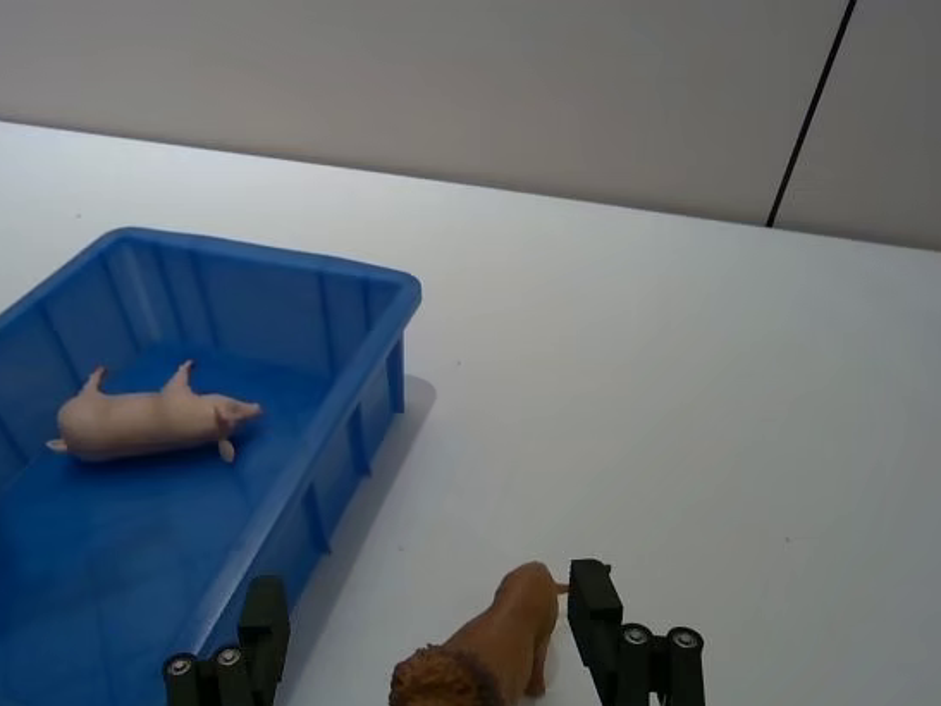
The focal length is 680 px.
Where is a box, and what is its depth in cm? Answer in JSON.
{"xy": [276, 262], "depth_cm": 33.8}
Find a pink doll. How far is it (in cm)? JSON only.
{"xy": [145, 419], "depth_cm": 31.7}
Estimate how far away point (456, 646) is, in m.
0.210
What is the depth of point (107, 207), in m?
0.540
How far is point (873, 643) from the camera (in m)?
0.263
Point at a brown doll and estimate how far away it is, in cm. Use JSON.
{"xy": [489, 655], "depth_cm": 20.4}
